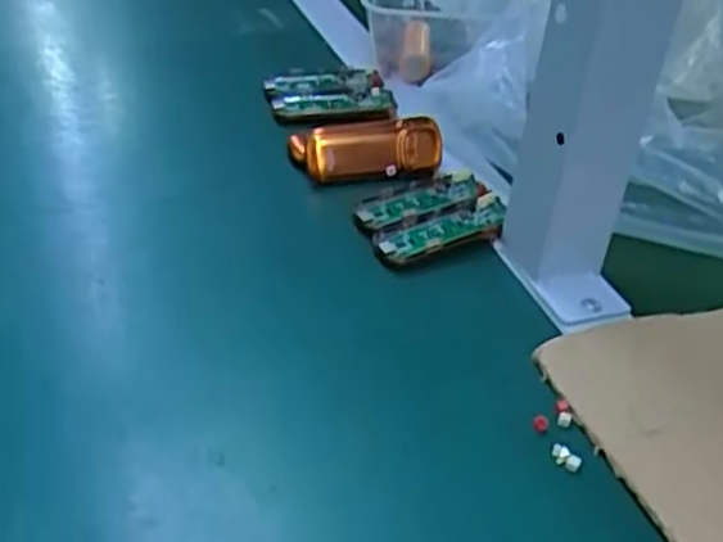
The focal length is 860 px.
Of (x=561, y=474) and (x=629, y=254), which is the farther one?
(x=629, y=254)

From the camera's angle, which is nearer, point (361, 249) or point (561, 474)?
point (561, 474)

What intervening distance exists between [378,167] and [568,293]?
14.1 cm

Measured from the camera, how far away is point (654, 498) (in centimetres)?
33.7

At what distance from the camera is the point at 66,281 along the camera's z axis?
1.407ft

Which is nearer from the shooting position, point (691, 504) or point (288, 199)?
point (691, 504)

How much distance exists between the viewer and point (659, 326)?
41.7 cm

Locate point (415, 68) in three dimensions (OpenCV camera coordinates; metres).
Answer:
(0.038, -0.144, 0.610)

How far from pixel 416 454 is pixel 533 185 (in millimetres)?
161

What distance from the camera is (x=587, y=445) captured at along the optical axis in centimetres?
36.2

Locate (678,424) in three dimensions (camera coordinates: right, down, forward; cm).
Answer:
(13.5, 6.5, 36.5)

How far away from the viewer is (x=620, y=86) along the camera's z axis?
38.7 cm

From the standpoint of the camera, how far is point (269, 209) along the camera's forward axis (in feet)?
1.586

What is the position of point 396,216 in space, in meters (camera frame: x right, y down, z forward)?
(0.019, -0.030, 0.471)

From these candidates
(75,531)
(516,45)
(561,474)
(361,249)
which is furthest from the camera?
(516,45)

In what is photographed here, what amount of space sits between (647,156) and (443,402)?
0.228 meters

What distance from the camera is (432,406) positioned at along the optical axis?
1.205 ft

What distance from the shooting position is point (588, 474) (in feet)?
1.152

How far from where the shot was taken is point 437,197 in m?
0.490

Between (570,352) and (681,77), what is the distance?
0.750 ft

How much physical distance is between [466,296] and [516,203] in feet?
0.200

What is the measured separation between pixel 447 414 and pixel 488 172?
0.201 meters

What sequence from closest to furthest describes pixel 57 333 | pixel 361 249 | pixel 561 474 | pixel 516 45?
pixel 561 474, pixel 57 333, pixel 361 249, pixel 516 45
